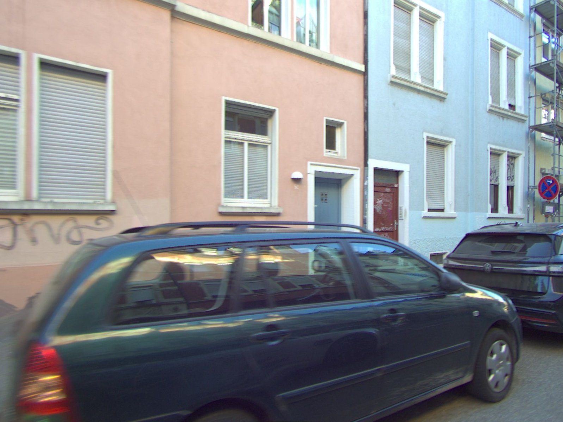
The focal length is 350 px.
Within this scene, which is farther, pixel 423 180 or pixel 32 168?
pixel 423 180

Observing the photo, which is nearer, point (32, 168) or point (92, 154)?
point (32, 168)

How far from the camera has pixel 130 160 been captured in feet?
17.8

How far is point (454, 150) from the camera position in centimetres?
1036

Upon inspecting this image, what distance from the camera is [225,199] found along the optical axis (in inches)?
261

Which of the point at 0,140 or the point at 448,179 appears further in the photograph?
the point at 448,179

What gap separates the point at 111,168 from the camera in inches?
208

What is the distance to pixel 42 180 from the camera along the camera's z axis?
4928mm

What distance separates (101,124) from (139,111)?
587 millimetres

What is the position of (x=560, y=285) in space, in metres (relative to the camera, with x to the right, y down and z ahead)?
(3.35, 0.86, 4.12)

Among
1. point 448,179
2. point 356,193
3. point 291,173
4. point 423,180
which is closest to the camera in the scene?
point 291,173

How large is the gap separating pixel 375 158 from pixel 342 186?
1.09 meters

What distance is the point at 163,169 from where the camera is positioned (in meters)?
5.66

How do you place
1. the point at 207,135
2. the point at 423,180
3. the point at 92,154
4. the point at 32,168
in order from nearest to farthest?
the point at 32,168, the point at 92,154, the point at 207,135, the point at 423,180

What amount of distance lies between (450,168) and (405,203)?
2.30 metres

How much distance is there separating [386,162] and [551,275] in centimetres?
505

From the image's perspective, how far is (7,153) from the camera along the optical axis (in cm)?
484

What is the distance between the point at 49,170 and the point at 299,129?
177 inches

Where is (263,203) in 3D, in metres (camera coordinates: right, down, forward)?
(-0.36, -0.15, 6.74)

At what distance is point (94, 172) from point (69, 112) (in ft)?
2.91

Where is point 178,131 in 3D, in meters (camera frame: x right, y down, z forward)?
(-1.76, -1.32, 5.97)

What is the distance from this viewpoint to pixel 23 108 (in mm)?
4675

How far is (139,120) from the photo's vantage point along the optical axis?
545 centimetres
